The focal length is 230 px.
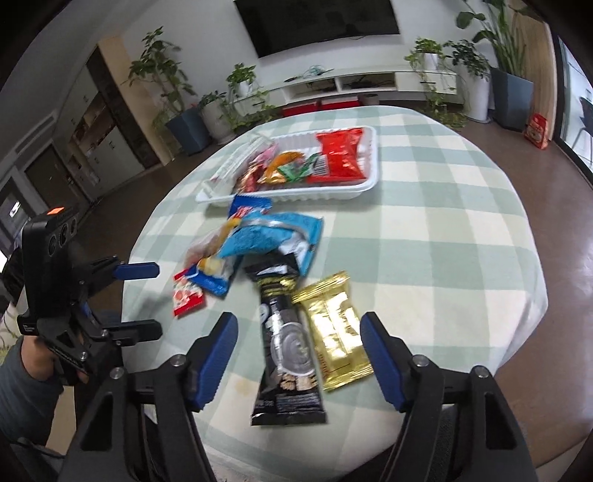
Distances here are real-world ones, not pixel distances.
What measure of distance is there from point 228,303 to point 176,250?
6.25 inches

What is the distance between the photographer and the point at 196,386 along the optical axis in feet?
0.209

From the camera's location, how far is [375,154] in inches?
10.55

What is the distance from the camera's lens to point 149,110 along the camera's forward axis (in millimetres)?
1987

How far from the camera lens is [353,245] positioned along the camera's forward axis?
8.91 inches

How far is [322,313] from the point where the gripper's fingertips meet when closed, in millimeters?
48

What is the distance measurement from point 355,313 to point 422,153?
0.943 ft

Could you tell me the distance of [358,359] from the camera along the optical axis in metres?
0.147

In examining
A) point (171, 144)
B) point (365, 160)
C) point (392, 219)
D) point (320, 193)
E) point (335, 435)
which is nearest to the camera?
point (335, 435)

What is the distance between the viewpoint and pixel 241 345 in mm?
189

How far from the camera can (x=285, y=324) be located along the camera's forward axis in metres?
0.162

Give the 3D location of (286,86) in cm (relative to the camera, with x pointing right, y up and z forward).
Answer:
(-9.4, 148.4, 156.6)

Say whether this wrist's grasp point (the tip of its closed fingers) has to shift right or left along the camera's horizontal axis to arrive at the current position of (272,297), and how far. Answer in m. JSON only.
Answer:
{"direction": "left", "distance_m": 0.021}

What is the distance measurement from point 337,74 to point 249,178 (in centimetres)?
181.9

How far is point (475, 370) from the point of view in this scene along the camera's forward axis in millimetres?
61

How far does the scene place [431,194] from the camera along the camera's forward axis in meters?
0.237

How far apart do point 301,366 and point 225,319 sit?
7.5 centimetres

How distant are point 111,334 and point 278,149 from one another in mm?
400

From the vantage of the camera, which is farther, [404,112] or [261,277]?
[404,112]

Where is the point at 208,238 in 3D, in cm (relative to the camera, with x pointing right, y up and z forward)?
(-9.9, 2.0, 23.8)

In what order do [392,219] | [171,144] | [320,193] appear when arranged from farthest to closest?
1. [171,144]
2. [320,193]
3. [392,219]

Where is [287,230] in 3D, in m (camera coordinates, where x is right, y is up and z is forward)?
(-0.009, 0.024, 0.213)

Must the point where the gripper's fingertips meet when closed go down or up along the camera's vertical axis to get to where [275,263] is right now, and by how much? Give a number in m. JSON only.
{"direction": "up", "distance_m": 0.031}

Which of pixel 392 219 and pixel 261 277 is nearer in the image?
pixel 261 277

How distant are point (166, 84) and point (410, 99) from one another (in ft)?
8.498

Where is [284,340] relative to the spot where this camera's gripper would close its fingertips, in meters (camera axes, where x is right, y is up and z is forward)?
(-0.010, -0.024, 0.026)

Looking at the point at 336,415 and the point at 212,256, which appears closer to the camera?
the point at 336,415
